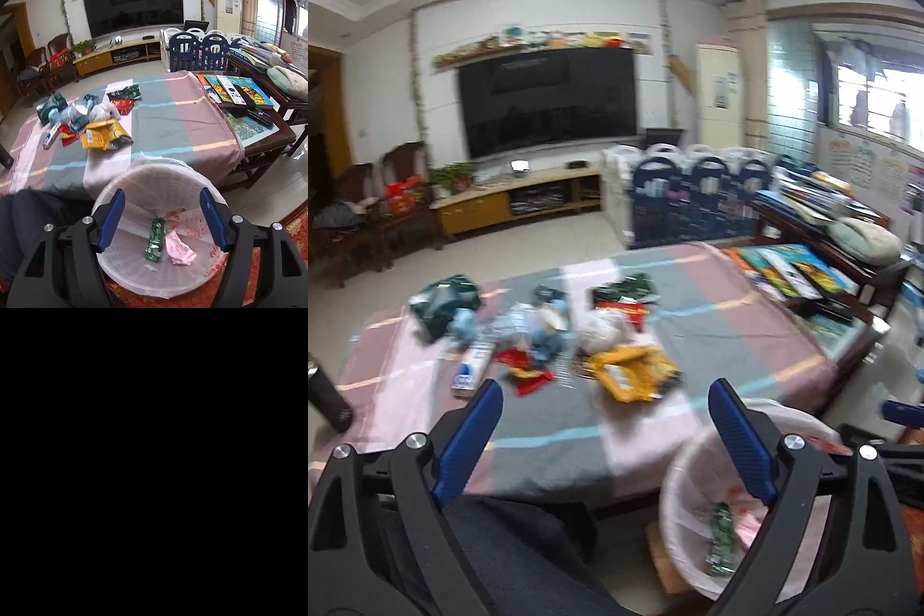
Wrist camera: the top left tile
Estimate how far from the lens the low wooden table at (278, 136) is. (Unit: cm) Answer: About 35 cm
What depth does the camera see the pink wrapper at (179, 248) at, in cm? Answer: About 32 cm
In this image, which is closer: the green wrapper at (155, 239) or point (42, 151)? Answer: The green wrapper at (155, 239)
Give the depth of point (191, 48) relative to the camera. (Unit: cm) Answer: About 128 cm
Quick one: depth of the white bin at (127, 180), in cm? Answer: About 32 cm
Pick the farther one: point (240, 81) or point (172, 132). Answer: Point (240, 81)
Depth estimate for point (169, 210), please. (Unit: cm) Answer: About 42 cm
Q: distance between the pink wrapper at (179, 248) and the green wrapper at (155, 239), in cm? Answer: About 8 cm
